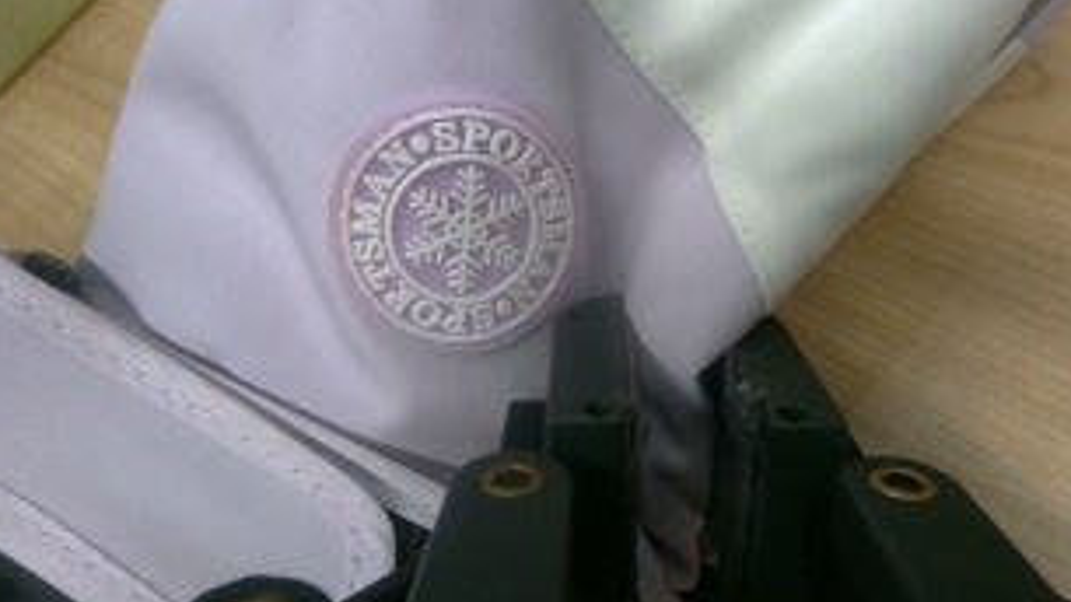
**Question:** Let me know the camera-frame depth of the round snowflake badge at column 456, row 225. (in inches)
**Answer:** 3.2 in

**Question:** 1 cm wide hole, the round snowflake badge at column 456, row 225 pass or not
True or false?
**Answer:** false

